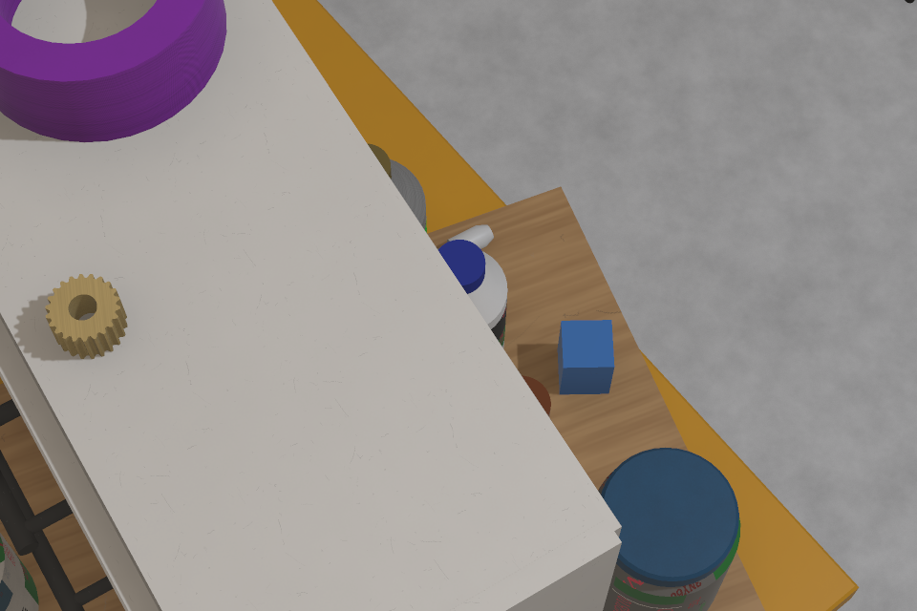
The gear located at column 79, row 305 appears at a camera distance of 723 mm.
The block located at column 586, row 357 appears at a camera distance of 1114 mm.
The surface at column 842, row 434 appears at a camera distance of 2077 mm.
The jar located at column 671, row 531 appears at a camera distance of 997 mm.
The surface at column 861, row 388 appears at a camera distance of 2101 mm.
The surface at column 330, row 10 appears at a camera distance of 2318 mm.
